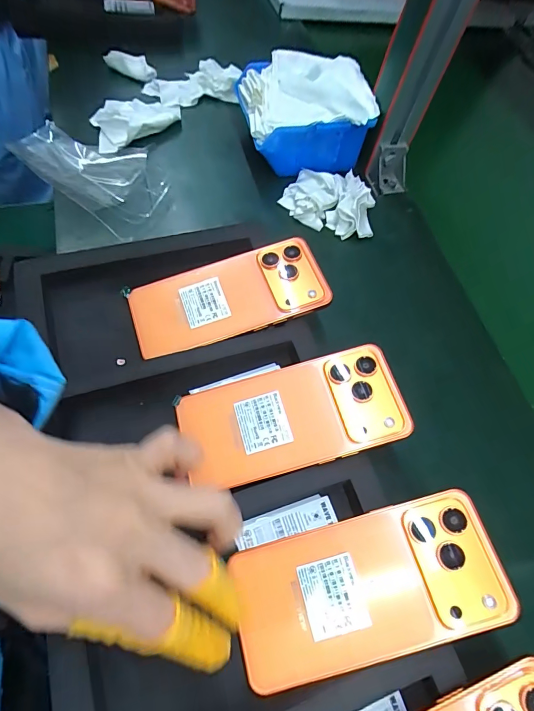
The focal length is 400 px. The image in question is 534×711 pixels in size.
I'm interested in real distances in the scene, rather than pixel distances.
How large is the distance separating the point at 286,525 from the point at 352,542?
0.161 feet

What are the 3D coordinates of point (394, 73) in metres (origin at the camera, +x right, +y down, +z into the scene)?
(0.125, -0.276, 0.390)

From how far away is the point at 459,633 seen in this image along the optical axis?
0.229 meters

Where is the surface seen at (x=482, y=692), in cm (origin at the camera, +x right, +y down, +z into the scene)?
(11.7, 18.4, 21.7)

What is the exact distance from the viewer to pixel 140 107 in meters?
0.477

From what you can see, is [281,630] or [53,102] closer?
[281,630]

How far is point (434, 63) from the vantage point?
1.235 feet

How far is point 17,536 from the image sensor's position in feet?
0.509

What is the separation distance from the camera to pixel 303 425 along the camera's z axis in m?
0.291

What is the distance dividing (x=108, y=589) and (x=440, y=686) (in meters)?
0.204

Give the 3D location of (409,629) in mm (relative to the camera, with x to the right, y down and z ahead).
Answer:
(83, 160, 233)

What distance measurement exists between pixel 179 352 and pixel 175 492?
14.6 centimetres

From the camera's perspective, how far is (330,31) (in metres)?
0.591

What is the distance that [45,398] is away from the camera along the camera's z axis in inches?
8.90

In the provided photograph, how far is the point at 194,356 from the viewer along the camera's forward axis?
317mm

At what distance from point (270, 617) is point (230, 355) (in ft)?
0.595

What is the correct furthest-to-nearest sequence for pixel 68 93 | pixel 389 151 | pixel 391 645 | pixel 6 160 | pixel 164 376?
pixel 6 160, pixel 68 93, pixel 389 151, pixel 164 376, pixel 391 645

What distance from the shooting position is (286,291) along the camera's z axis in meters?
0.336

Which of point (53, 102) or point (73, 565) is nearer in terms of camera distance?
point (73, 565)

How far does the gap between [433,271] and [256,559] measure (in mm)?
321

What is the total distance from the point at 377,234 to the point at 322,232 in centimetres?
5.9

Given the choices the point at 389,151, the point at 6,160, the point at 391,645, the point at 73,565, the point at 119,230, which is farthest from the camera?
the point at 6,160

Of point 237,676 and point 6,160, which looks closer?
point 237,676
